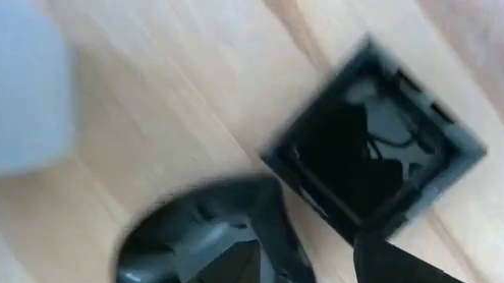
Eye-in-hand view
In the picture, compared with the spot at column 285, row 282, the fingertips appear higher.
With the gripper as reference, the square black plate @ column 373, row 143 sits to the right.
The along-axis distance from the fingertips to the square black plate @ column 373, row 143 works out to 4 centimeters.
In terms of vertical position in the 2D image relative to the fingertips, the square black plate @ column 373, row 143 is further up.
